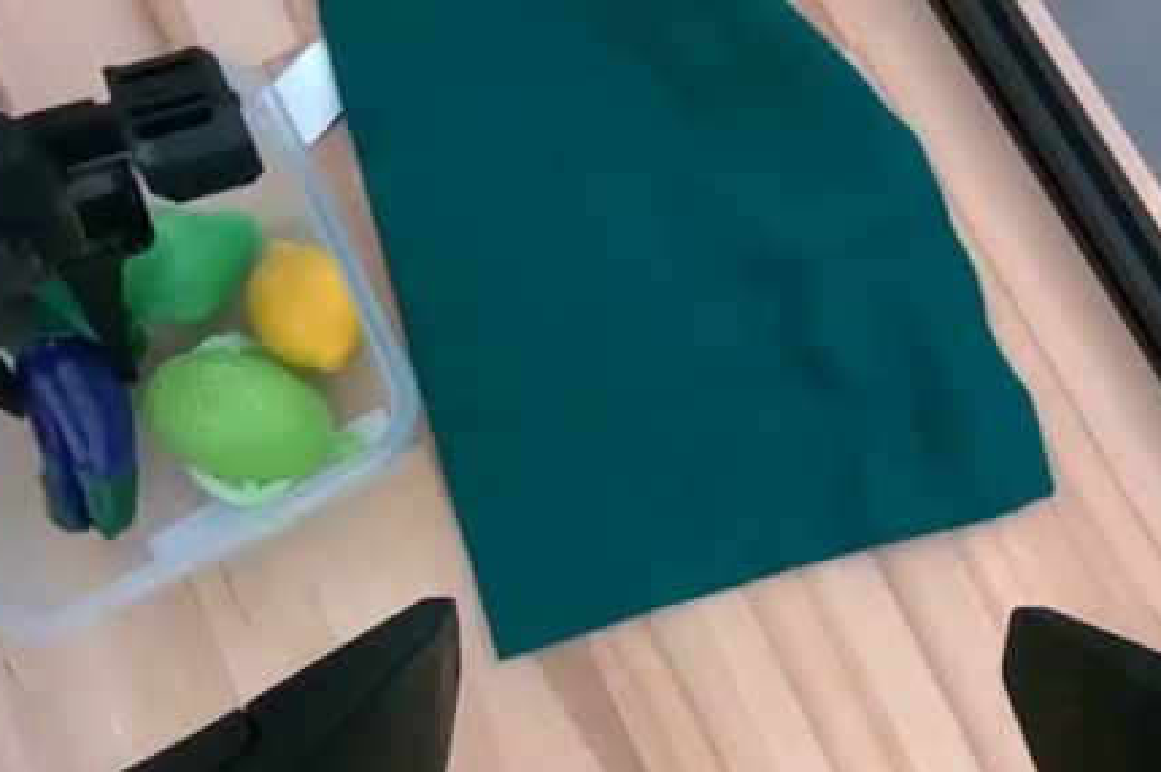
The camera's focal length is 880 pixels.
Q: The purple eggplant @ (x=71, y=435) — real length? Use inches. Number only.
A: 2.8
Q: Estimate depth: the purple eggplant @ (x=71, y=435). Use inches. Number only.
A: 11.8
